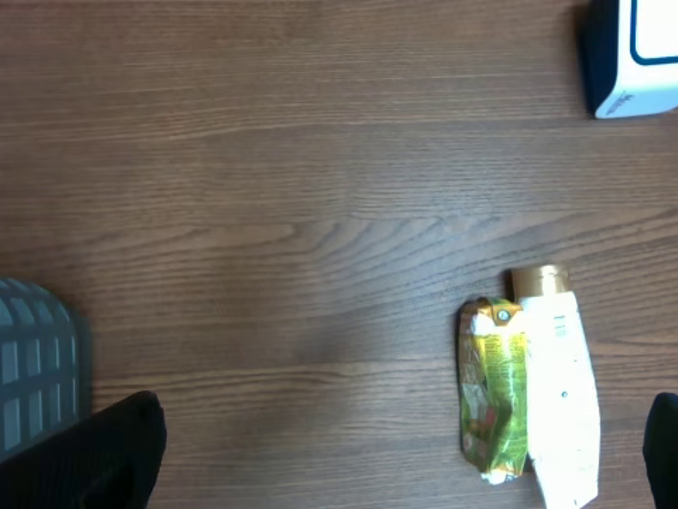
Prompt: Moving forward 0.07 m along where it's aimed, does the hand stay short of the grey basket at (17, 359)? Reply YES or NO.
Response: YES

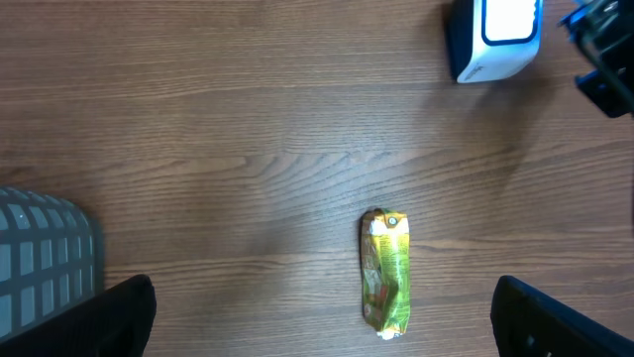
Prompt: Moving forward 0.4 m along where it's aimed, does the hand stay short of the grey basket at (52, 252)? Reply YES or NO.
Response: NO

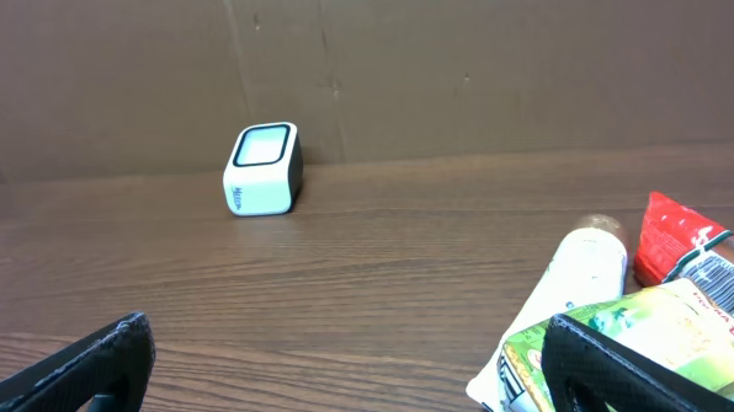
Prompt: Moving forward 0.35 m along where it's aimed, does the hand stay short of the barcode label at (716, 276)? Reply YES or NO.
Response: NO

